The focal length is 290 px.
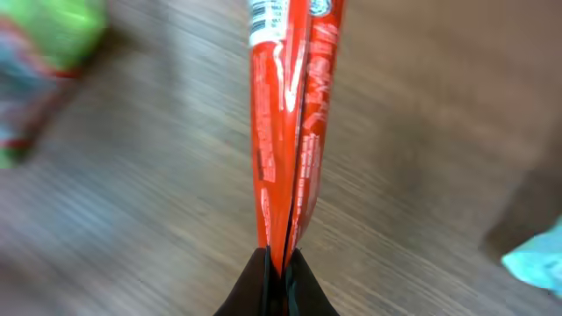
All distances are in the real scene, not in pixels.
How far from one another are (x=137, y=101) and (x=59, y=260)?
147 millimetres

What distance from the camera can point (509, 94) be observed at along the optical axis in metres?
0.185

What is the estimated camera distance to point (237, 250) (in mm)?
208

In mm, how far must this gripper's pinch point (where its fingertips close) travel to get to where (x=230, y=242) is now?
123

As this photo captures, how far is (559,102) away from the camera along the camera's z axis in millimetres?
179

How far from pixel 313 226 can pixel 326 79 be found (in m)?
0.137

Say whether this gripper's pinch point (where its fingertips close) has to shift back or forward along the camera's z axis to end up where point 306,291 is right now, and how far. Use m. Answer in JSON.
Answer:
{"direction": "back", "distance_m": 0.031}

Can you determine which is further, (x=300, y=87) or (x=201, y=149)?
(x=201, y=149)

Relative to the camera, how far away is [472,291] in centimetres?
17.9

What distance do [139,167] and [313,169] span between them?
0.188 metres

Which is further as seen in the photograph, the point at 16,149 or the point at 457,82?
the point at 16,149

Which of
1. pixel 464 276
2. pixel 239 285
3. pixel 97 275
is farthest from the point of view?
pixel 97 275

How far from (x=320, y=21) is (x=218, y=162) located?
0.501 ft

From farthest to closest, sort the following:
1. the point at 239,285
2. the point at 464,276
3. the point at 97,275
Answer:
the point at 97,275 > the point at 464,276 > the point at 239,285

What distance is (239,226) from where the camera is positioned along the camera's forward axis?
8.24 inches

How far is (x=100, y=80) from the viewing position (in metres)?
0.241

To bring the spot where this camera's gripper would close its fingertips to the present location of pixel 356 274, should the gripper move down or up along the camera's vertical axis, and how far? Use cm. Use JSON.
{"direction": "down", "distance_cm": 4.5}

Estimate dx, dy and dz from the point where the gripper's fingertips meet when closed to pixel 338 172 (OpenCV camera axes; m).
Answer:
(0.042, -0.024, 0.105)

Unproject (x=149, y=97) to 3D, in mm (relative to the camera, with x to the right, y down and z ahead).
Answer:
(-105, -48, 231)

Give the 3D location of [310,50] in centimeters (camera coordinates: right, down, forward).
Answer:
(0.9, -3.0, 8.1)

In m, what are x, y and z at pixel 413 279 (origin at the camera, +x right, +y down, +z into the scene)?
(0.089, 0.081, 0.186)

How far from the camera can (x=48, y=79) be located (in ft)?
0.747

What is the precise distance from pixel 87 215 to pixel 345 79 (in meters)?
0.232

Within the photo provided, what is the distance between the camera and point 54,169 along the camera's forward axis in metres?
0.242

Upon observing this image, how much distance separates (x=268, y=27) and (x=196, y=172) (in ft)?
0.515

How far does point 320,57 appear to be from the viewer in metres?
0.082

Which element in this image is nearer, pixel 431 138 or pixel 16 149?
pixel 431 138
